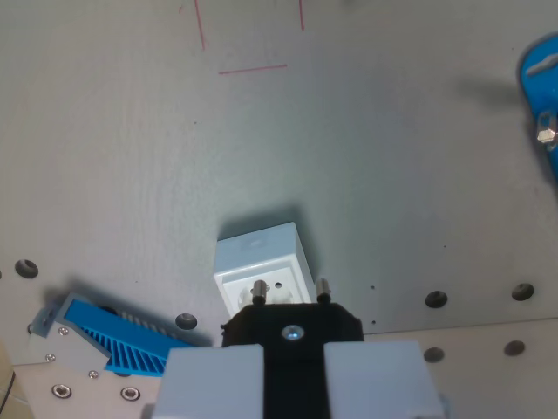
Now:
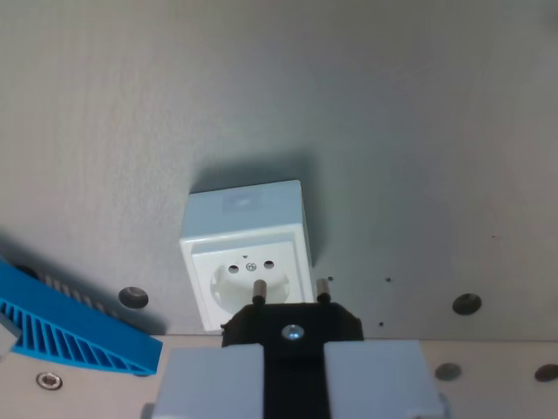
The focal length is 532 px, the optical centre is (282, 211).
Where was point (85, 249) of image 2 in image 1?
[148, 289]
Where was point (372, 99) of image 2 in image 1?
[335, 161]
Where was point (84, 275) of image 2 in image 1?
[149, 308]
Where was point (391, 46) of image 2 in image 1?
[342, 126]
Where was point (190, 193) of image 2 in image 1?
[218, 240]
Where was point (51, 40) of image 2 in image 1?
[115, 151]
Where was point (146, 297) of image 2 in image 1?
[195, 320]
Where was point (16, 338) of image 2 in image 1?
[107, 358]
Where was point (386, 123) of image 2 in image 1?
[348, 176]
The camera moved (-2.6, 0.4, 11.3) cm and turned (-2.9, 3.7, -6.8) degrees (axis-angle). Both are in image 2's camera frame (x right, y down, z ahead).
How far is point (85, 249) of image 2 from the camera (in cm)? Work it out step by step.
Same point in image 1: (148, 289)
Lens distortion: small
Corrected for the turn = (148, 289) rotated by (2.9, -3.7, 6.8) degrees = (105, 244)
Disparity in x = 105 - 85 = 20 px
Pixels from centre = 105 - 282 = -177 px
Depth = (focal length × move right - pixels from centre × move ahead) / disparity = (532 × (-2.6) - (-177) × 11.3) / 20 = (-1383.2 - (-2000.1)) / 20 = 616.9 / 20 = 30.8 cm
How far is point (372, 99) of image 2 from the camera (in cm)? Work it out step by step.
Same point in image 1: (335, 161)
Lens distortion: small
Corrected for the turn = (335, 161) rotated by (2.9, -3.7, 6.8) degrees = (308, 139)
Disparity in x = 308 - 372 = -64 px
Pixels from centre = 308 - 282 = 26 px
Depth = (focal length × move right - pixels from centre × move ahead) / disparity = (532 × (-2.6) - 26 × 11.3) / (-64) = (-1383.2 - 293.8) / (-64) = -1677 / (-64) = 26.2 cm
